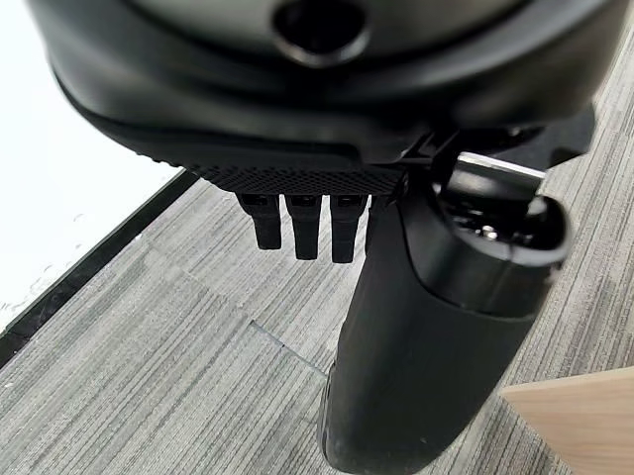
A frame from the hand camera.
[request] Report the depth value at the point at (603, 38). Reply in plain English.
[reply] 4 cm from the camera.
[request] So how far is the point at (362, 336) from the point at (561, 439)? Reply in plain English.
[reply] Roughly 49 cm in a straight line.
[request] Of the point at (362, 336) and the point at (154, 156), which sits deeper in the scene? Reply in plain English.
[reply] The point at (362, 336) lies farther out.
[request] Hey, which is nearer the camera, the point at (561, 439) or the point at (136, 44)? Reply in plain English.
[reply] The point at (136, 44) is nearer the lens.
[request] So how far away from us is the point at (448, 443) in this picture? Reply in plain English.
[reply] 9 cm or so.
[request] How far from the camera would you say the point at (311, 317) is? Reply in plain English.
[reply] Close to 57 cm.
